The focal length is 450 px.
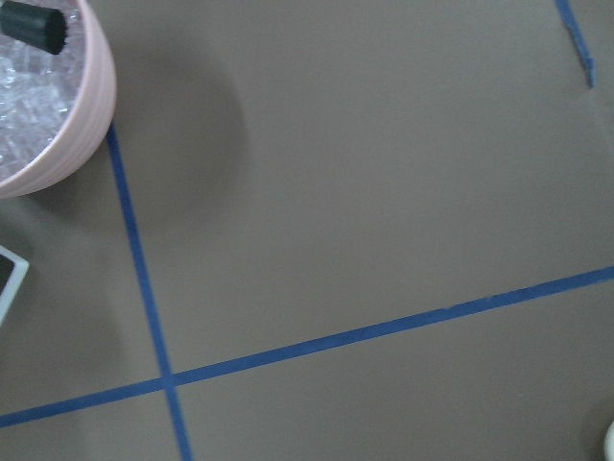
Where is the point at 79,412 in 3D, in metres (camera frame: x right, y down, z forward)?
(-0.191, 0.150, 0.373)

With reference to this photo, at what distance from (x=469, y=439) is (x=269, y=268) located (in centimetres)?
20.3

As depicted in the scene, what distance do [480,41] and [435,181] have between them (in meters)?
0.124

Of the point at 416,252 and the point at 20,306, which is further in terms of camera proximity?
the point at 20,306

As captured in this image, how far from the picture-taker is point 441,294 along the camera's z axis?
13.85 inches

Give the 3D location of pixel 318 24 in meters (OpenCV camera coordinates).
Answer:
(0.010, -0.180, 0.385)

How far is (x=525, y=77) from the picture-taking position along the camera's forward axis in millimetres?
363

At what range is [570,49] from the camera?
14.22 inches

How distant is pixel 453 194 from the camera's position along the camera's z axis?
35.9cm

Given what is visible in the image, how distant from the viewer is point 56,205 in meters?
0.393

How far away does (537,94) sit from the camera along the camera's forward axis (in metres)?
0.360

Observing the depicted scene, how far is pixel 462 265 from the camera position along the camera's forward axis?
35.2 cm

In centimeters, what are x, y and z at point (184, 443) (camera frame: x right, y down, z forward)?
(-9.9, 17.0, 36.1)

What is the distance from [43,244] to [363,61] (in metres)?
0.319

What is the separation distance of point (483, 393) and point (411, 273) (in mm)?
105

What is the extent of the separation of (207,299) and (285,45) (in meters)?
0.227

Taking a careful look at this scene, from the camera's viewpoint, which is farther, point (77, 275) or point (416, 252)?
point (77, 275)

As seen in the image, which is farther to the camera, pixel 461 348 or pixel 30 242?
pixel 30 242

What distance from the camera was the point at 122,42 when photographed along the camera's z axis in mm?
403

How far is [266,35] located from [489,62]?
0.624ft

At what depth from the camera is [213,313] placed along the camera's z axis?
369 mm
